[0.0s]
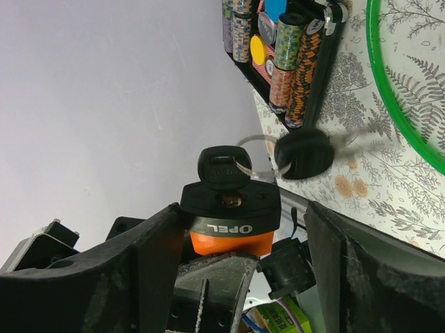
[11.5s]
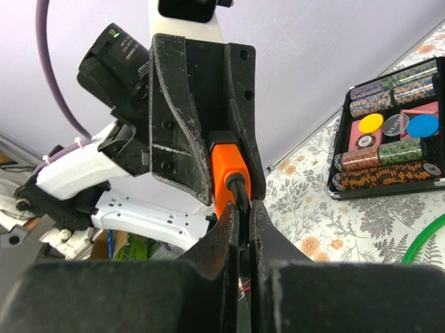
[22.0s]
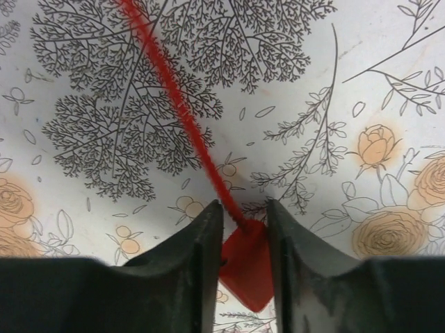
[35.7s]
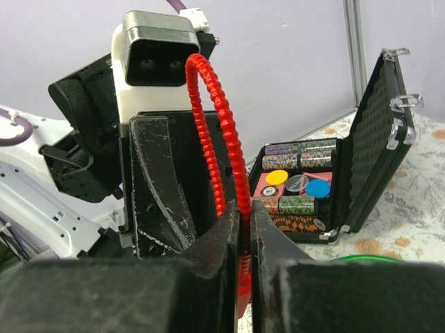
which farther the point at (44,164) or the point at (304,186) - the point at (304,186)
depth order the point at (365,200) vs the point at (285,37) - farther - the point at (285,37)
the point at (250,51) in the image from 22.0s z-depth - 4.6 inches
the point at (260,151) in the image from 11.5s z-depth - 33.1 inches
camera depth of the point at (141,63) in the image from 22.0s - 4.9 inches
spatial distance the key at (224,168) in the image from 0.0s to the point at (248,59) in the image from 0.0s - 19.4 inches
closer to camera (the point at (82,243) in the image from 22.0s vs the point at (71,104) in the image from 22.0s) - the point at (71,104) in the image from 22.0s
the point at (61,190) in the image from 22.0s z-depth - 6.3 inches
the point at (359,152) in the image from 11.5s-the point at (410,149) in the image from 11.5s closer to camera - the point at (410,149) in the image from 11.5s
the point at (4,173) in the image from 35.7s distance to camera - 17.3 inches
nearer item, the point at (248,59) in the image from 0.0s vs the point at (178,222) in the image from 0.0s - the point at (178,222) in the image from 0.0s
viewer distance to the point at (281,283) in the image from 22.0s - 3.5 inches
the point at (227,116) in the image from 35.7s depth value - 4.4 inches
